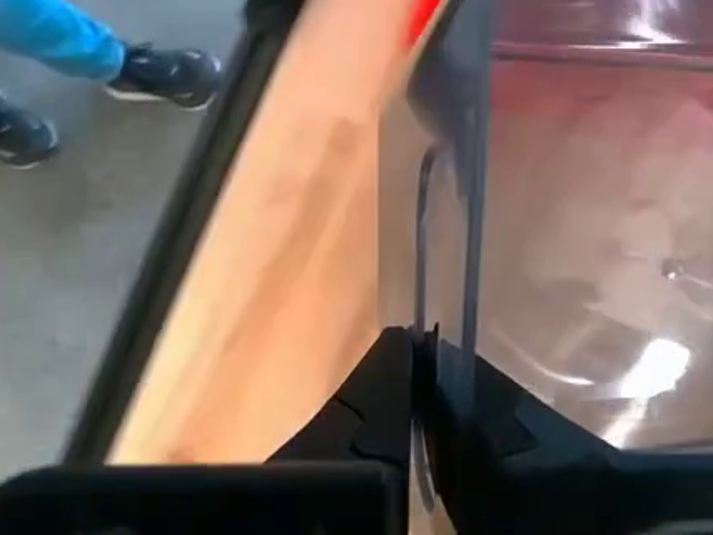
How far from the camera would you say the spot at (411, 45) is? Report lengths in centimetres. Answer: About 26.1 cm
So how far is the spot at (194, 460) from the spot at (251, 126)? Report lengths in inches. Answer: About 6.4 in
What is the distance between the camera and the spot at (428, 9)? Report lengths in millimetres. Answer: About 261 mm
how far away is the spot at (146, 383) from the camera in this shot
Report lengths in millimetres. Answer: About 263 mm
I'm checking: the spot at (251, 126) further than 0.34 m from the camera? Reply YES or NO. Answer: NO
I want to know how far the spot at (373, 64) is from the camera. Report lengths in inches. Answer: About 10.3 in
